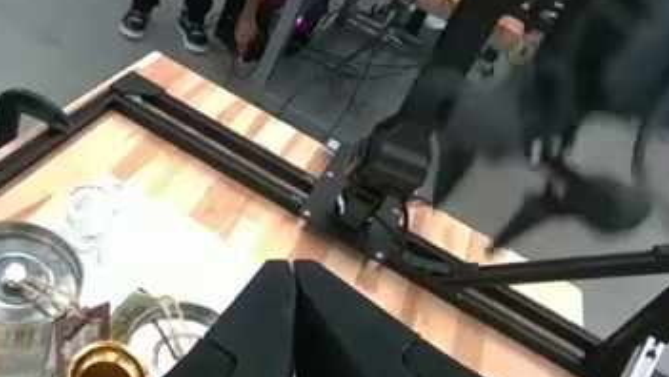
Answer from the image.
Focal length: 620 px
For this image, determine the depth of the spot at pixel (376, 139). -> about 31.2 inches
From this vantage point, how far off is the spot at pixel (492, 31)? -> about 26.8 inches
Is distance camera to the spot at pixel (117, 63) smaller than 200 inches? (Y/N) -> Y
